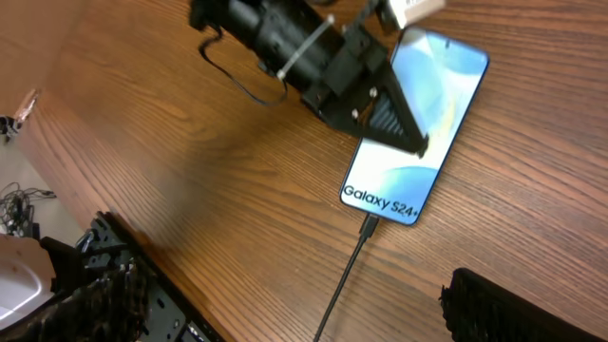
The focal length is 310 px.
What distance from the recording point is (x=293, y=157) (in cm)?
38.1

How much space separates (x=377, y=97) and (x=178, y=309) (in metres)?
0.340

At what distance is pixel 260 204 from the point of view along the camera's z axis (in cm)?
38.6

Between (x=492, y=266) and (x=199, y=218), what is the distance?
34.5cm

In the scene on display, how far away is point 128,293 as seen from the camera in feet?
0.275

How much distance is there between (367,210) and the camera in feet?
0.981

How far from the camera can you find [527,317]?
0.064 meters

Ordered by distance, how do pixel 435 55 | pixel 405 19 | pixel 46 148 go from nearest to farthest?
1. pixel 405 19
2. pixel 435 55
3. pixel 46 148

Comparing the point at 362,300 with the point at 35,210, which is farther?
the point at 35,210

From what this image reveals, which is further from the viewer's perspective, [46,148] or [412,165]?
[46,148]

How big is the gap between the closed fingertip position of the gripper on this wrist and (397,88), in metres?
0.193

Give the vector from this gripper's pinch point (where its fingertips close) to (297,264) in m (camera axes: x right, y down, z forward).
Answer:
(-0.004, 0.073, 0.255)

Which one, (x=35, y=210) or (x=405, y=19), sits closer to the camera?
(x=405, y=19)

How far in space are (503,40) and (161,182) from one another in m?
0.472

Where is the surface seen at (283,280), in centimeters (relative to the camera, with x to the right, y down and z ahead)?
(-2.0, 12.8, 35.4)

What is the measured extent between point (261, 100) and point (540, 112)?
0.309m

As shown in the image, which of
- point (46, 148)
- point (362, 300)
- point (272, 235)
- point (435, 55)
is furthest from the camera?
point (46, 148)

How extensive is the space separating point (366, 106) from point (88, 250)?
0.433 meters

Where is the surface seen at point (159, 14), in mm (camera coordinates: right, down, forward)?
(-260, -283, 559)

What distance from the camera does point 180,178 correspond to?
0.454 metres

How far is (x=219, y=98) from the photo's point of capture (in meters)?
0.452

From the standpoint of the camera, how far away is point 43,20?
0.656 m

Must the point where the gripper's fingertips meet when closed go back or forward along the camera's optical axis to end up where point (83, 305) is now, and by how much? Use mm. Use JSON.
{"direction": "back", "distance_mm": 26}

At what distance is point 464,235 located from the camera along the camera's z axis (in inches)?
11.31

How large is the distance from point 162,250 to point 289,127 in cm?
25.4

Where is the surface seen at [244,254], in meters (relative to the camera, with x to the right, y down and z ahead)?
(-0.070, 0.105, 0.382)

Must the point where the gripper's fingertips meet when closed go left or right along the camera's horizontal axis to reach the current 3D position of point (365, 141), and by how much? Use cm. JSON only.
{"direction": "right", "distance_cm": 6.0}
